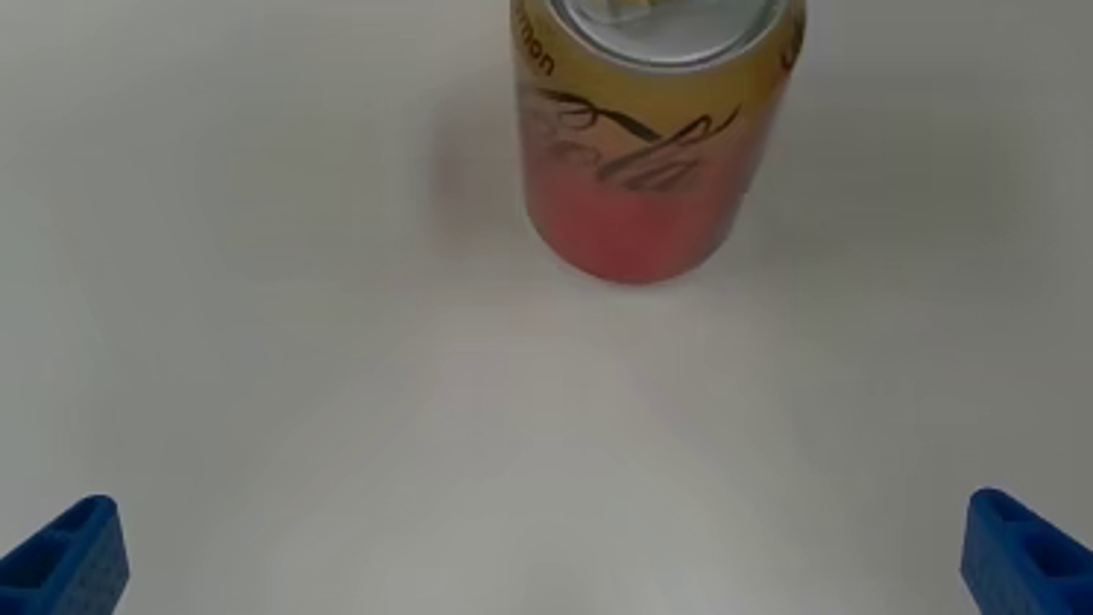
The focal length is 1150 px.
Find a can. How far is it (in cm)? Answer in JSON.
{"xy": [651, 48], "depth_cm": 24.1}
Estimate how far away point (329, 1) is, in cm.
38.6
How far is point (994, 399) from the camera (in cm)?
33.2
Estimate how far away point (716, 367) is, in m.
0.336
